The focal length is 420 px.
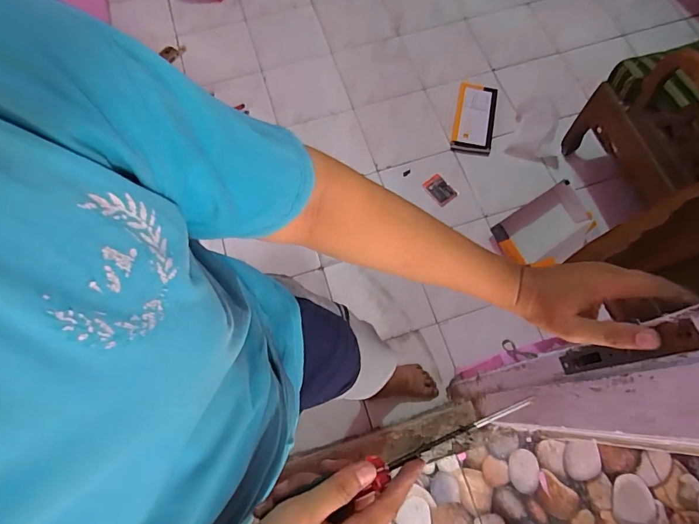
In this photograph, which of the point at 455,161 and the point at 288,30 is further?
the point at 288,30

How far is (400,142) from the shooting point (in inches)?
64.28

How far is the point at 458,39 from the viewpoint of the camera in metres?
1.751

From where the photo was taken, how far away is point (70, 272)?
18.0cm

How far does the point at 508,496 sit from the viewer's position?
0.881 m

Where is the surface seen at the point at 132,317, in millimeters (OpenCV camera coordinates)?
(-101, 26, 202)

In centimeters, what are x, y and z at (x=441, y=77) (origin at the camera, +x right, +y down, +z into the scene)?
(37.9, -75.1, 168.5)

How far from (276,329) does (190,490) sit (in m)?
0.248

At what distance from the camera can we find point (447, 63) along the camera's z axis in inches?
67.14

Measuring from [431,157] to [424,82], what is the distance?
33.8 centimetres

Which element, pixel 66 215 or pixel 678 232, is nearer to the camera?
pixel 66 215

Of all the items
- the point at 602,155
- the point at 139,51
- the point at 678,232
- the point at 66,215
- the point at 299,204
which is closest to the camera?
the point at 66,215

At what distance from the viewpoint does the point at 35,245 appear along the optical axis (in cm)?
17.0

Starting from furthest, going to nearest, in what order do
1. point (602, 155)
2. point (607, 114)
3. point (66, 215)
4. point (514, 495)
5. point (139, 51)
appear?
point (602, 155), point (607, 114), point (514, 495), point (139, 51), point (66, 215)

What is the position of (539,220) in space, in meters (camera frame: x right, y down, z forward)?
(0.681, -0.147, 1.463)

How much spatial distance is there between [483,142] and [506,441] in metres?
1.051

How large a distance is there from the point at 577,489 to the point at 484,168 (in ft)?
3.568

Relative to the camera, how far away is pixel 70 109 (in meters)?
0.179

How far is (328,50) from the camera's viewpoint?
1759 mm

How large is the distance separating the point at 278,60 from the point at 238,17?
0.247 m

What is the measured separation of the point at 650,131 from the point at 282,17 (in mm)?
1480

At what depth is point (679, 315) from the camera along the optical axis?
309mm

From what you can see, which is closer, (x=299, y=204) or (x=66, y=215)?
(x=66, y=215)
